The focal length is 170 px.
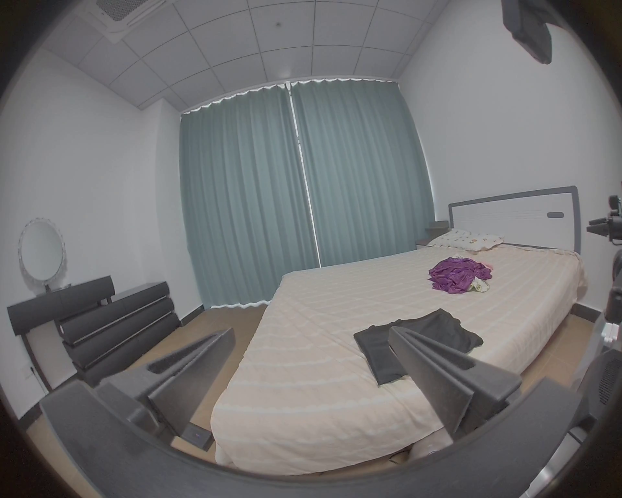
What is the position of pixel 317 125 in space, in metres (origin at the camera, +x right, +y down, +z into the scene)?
(0.087, -1.547, 1.818)

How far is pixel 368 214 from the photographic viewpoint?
195.0 centimetres

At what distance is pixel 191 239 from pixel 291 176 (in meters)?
1.512

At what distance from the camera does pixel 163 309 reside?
52.66 inches

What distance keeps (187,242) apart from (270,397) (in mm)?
2239

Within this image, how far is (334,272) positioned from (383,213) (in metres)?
1.094

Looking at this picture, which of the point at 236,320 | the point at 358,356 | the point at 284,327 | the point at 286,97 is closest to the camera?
the point at 358,356

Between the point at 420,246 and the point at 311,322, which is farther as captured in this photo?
the point at 420,246

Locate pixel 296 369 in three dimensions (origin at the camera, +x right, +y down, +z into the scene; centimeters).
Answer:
(-3.9, 32.7, 39.9)

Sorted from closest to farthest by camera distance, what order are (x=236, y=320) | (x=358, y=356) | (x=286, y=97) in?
(x=358, y=356) → (x=236, y=320) → (x=286, y=97)

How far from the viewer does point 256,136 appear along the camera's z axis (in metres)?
1.805

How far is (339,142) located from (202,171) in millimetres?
1777

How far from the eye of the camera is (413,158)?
1.880 metres

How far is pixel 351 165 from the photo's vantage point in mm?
1880

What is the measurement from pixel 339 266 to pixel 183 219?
2.040 meters

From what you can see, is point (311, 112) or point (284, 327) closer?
point (284, 327)

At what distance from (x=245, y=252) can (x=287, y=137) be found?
59.09 inches

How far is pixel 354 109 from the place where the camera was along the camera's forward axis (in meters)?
1.807

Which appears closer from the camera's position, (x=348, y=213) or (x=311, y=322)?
(x=311, y=322)

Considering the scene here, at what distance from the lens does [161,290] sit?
137.7cm

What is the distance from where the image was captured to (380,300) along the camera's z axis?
0.734 m

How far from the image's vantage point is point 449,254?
1.164 metres

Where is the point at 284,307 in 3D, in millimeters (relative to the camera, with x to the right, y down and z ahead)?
(-134, 297, 831)
